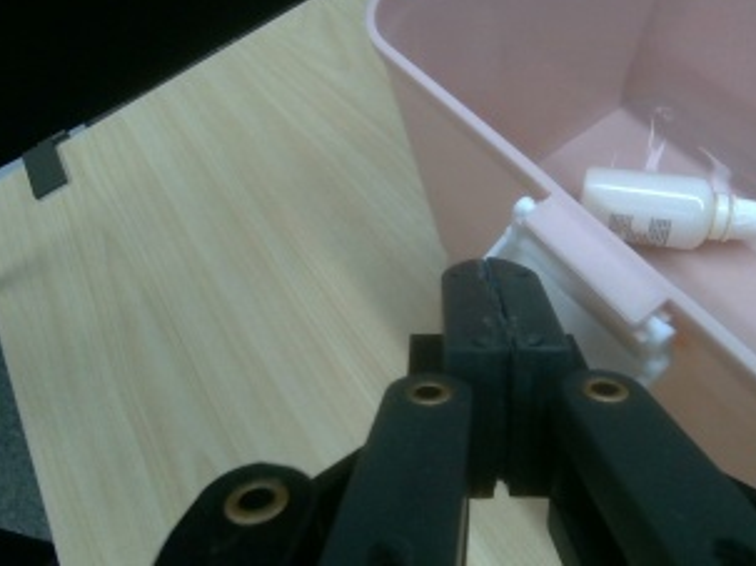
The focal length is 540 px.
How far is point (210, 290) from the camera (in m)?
0.273
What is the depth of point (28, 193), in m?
0.326
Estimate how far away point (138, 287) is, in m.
0.281
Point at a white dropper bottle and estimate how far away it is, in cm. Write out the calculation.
Pixel: (662, 210)
Opposite edges: (682, 248), (689, 179)
Size in pixels = √((689 − 682)² + (248 − 179)²) = 69 px
Physical size ≈ 2.9 cm
Depth = focal length × physical size ÷ size in pixels = 540 × 2.9 ÷ 69 = 22.7 cm
